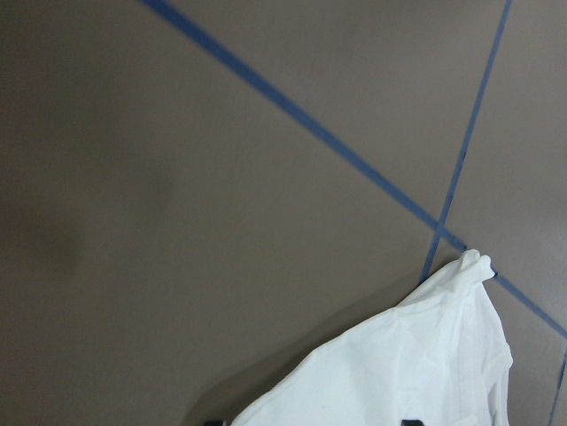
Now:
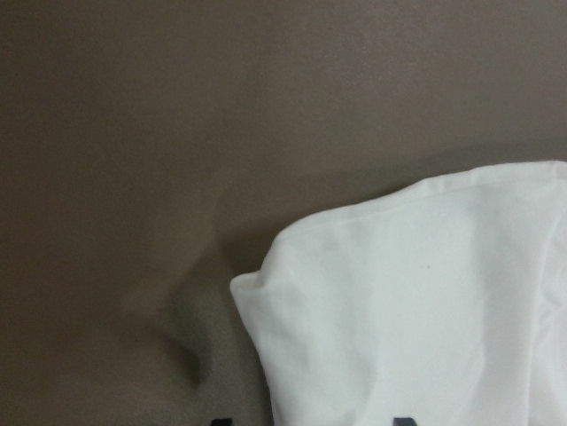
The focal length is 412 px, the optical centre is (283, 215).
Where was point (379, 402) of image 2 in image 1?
out of view
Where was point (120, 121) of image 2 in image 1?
out of view
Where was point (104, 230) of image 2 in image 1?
out of view
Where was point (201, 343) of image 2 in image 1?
out of view
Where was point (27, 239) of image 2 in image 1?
out of view
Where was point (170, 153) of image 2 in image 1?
out of view
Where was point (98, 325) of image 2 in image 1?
out of view
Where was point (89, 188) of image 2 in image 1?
out of view
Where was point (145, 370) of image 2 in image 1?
out of view
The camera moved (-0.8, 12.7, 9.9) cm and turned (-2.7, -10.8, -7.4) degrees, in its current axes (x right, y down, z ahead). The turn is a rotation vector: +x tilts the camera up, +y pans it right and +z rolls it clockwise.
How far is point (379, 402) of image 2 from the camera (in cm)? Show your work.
In image 1: out of view, so can't triangulate
Depth by eye ≈ 18.8 cm
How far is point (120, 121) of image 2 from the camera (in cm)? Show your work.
In image 1: out of view, so can't triangulate
Depth by eye ≈ 13.5 cm
